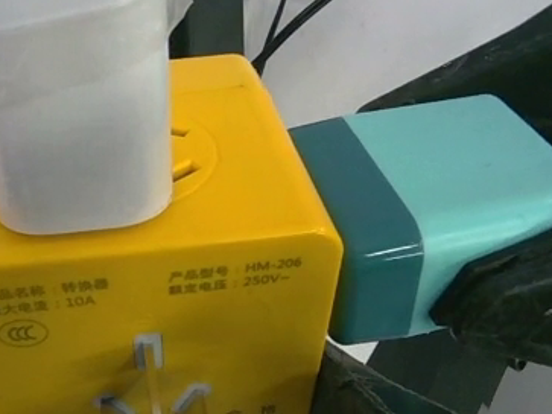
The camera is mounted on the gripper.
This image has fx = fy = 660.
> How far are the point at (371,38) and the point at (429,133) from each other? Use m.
0.303
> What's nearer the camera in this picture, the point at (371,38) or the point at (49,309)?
point at (49,309)
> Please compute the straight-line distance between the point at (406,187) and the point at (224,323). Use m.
0.040
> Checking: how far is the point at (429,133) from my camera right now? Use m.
0.132
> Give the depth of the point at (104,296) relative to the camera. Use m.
0.091
